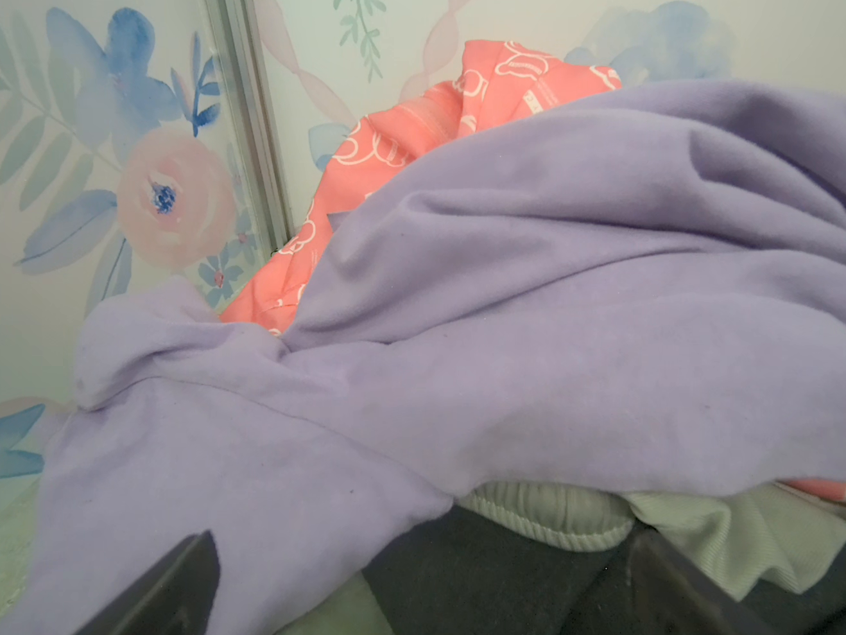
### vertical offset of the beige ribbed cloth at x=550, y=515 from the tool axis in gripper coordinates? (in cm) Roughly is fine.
down by 5

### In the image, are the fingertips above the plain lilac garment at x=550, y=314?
No.

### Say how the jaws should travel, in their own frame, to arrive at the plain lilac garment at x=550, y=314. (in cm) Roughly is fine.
right by 4 / up by 2 / forward by 7

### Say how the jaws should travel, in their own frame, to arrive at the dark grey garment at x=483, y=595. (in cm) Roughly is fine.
right by 2 / down by 6 / forward by 3

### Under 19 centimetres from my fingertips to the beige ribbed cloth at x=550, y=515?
Yes.

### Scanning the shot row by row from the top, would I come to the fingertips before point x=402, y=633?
Yes.

